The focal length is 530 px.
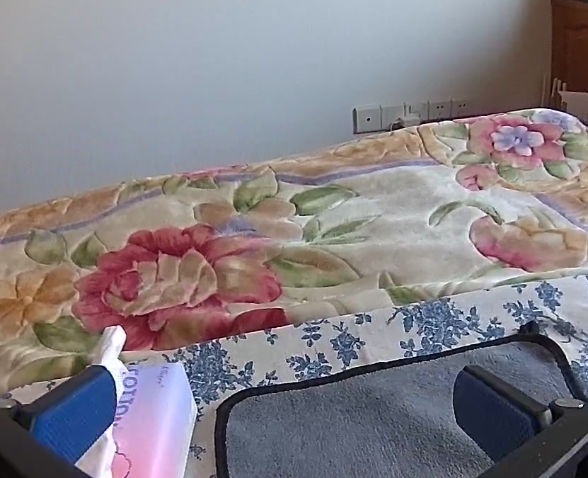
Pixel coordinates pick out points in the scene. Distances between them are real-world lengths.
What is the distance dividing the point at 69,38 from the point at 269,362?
127.4 centimetres

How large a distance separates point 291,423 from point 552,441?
1.083ft

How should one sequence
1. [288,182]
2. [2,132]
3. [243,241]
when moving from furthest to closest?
[2,132], [288,182], [243,241]

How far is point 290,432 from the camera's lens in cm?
38.0

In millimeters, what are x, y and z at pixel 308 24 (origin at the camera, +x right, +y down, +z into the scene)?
(42, -627, 1457)

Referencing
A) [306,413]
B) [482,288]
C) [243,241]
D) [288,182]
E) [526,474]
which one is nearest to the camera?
[526,474]

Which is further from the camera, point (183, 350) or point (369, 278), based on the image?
point (369, 278)

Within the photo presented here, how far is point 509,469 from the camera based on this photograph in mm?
72

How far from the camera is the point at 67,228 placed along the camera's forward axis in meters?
0.762

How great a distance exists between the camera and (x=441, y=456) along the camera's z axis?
33.7 cm

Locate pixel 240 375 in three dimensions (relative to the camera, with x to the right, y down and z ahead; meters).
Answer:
(-0.048, 0.121, 0.456)

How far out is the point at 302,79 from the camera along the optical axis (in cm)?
153.4

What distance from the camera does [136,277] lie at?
0.647m

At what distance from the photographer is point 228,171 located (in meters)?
0.855

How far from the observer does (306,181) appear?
0.807 meters

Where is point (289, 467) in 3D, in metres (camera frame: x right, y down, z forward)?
(-0.003, 0.162, 0.350)

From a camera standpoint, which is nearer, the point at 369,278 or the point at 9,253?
the point at 369,278

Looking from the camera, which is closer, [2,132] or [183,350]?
[183,350]

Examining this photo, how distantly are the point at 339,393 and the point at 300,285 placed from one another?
0.210 metres

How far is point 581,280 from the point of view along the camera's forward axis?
51.2 centimetres

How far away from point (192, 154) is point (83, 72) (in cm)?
42.2

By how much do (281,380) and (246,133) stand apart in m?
1.225

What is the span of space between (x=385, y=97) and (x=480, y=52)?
36.3 centimetres
